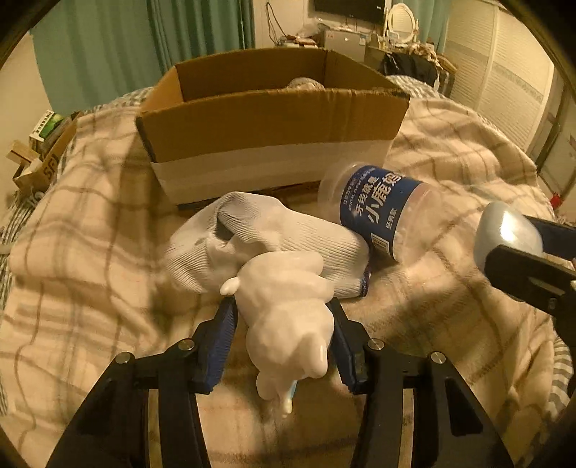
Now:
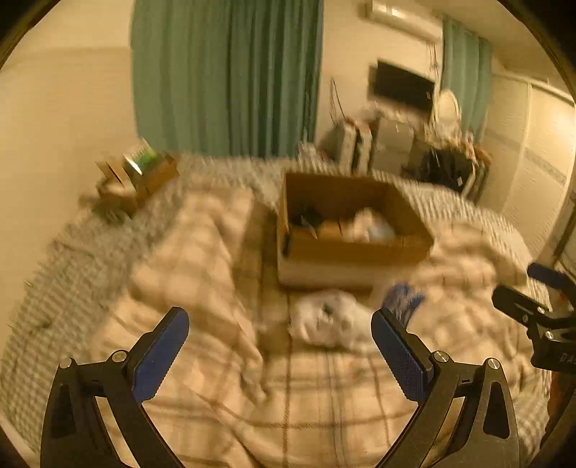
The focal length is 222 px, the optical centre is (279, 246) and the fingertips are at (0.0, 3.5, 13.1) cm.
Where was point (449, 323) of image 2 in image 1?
[460, 225]
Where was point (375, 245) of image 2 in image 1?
[298, 93]
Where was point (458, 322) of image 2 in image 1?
[471, 223]
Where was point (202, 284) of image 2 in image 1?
[59, 240]
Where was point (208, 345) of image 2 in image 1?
[86, 323]
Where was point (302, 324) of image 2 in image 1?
[178, 265]
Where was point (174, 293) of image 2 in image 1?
[35, 264]
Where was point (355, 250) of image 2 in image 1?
[266, 111]
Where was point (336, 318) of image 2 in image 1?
[240, 243]
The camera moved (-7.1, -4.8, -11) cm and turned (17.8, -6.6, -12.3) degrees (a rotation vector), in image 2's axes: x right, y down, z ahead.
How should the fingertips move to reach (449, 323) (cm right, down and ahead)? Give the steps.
In image 1: (460, 225)
Lens distortion: too large to triangulate
Estimated depth ≈ 21.9 cm
Right of the camera ≈ 22.8 cm
Down from the camera ≈ 10.3 cm
Offset = (right, down, depth) − fingertips = (22.8, 10.3, 21.9) − (0.0, 3.5, 13.1) = (22.8, 6.8, 8.8) cm
Between the fingers? no
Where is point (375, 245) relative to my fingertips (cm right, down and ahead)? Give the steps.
In image 1: (298, 93)
Lens distortion: too large to triangulate
Estimated depth ≈ 25.0 cm
Right of the camera ≈ 11.6 cm
Down from the camera ≈ -0.1 cm
Offset = (right, down, depth) − fingertips = (11.6, -0.1, 25.0) − (0.0, 3.5, 13.1) = (11.6, -3.6, 11.9) cm
Between the fingers? no
